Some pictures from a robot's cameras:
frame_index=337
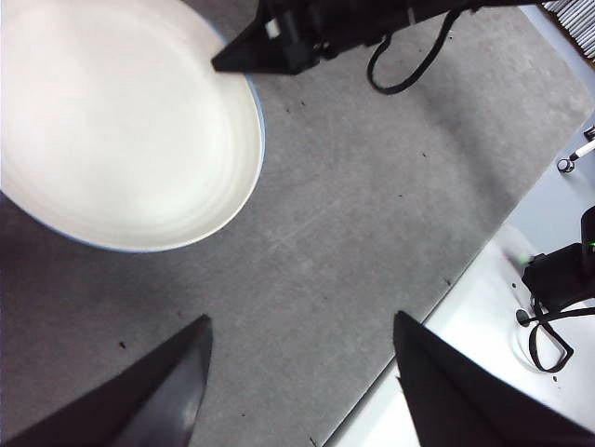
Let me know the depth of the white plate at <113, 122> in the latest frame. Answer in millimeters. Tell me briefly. I'd say 280 millimetres.
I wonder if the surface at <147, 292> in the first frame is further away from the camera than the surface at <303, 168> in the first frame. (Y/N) N
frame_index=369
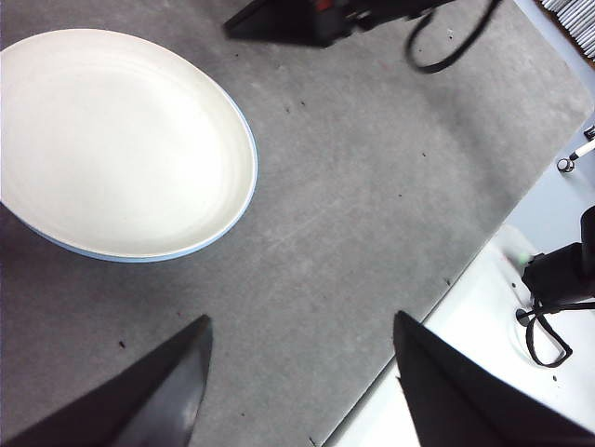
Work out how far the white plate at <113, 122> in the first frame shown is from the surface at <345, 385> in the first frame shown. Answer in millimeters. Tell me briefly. Just about 270 millimetres.
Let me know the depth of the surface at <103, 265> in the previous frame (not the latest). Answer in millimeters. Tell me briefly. Somewhere near 309 millimetres.
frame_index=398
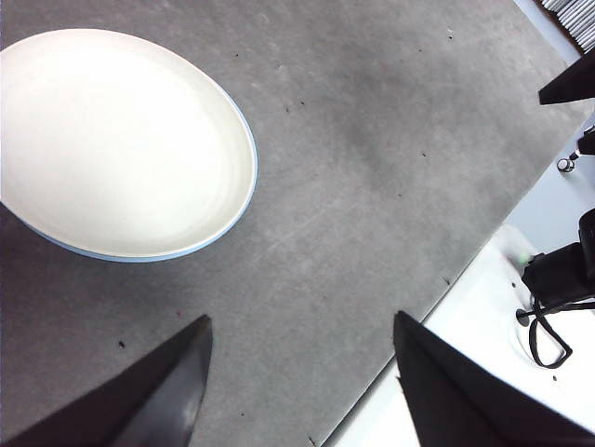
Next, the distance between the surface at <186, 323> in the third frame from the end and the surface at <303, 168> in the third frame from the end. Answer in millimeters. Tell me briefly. Somewhere around 193 millimetres.
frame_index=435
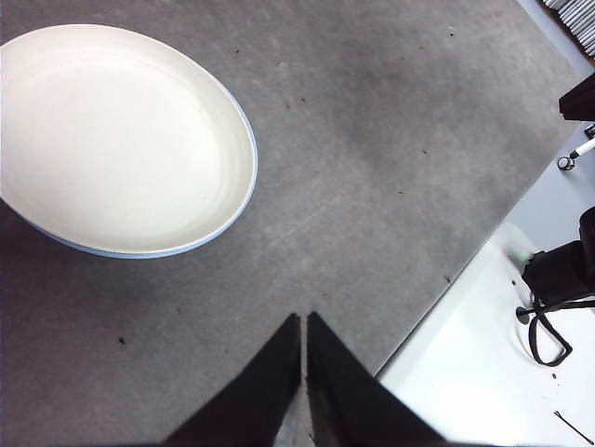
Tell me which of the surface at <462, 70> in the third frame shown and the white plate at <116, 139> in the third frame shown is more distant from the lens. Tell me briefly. Looks like the surface at <462, 70> in the third frame shown.
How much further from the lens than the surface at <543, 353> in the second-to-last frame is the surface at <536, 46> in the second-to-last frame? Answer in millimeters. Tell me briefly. 314 millimetres more distance.
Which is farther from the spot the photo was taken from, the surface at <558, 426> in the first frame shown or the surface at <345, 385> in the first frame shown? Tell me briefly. The surface at <345, 385> in the first frame shown is deeper.
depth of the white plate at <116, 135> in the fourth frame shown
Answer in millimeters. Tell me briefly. Its depth is about 316 millimetres.
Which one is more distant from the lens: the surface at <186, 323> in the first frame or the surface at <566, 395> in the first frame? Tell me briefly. The surface at <566, 395> in the first frame is further.
